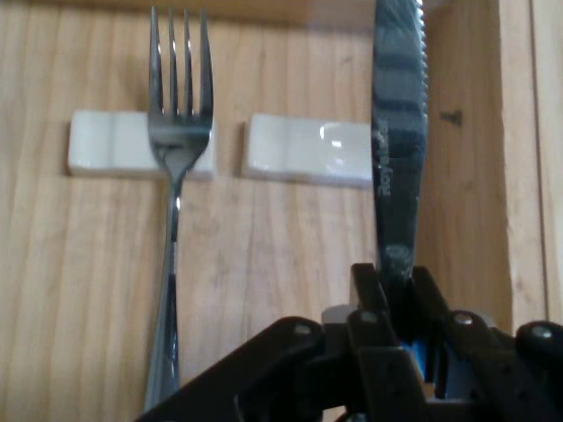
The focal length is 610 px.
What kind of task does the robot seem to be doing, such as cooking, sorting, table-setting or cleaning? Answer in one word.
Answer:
Table-setting
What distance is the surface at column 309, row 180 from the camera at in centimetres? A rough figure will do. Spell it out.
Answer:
Thirty-four centimetres
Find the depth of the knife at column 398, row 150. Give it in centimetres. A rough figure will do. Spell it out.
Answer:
Sixteen centimetres
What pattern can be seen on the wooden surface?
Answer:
The pale wood has streaks of grain running along it.
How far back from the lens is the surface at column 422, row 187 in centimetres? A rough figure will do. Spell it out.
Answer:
Thirty-five centimetres
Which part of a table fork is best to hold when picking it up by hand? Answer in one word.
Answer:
Handle
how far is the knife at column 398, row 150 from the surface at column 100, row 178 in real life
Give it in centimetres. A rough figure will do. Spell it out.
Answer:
Twenty-one centimetres
